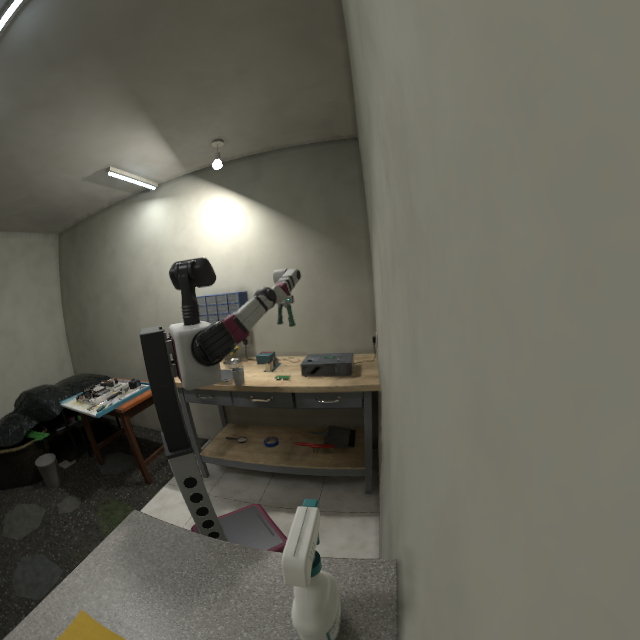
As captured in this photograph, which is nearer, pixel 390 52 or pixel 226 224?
pixel 390 52

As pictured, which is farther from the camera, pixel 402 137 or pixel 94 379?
pixel 94 379

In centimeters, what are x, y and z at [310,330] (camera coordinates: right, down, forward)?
(-7.1, 7.8, 207.6)

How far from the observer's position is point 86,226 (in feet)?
7.67

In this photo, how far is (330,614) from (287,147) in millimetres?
2412

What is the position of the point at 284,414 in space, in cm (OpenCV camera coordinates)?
(-29.7, 79.0, 222.5)

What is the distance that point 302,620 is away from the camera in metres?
0.19

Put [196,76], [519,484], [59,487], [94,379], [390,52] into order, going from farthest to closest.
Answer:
[94,379], [59,487], [196,76], [390,52], [519,484]

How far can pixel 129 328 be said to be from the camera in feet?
7.84

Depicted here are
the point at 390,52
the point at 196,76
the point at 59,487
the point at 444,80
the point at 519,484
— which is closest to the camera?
the point at 519,484

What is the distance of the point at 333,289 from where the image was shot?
2002mm

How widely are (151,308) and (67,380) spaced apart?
1.44 metres

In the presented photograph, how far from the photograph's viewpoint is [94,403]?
1.51m

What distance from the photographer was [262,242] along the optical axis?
6.670 feet

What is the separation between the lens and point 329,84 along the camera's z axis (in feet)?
3.69

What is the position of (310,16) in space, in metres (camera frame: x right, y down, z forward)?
(-0.037, -1.192, 0.622)

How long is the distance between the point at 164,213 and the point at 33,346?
247.3cm

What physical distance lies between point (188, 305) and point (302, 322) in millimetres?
1234

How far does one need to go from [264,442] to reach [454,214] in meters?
2.08

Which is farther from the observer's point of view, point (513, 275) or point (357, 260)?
point (357, 260)

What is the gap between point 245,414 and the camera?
7.516ft

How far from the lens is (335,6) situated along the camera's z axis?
1.861 feet

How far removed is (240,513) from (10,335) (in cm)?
332.5
